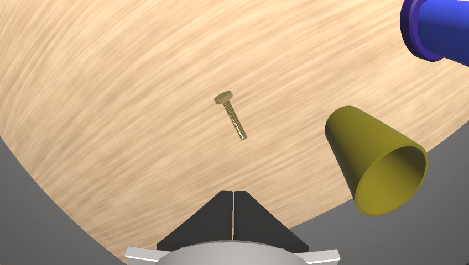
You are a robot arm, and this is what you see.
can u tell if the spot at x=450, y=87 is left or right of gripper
Right
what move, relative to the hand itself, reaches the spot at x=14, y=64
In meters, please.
0.304 m to the left; 0.082 m up; 0.132 m forward
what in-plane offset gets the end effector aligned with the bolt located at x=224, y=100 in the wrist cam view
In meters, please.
0.010 m to the left; 0.020 m up
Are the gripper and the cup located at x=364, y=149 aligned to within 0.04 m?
No
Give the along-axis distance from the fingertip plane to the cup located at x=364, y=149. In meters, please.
0.047 m
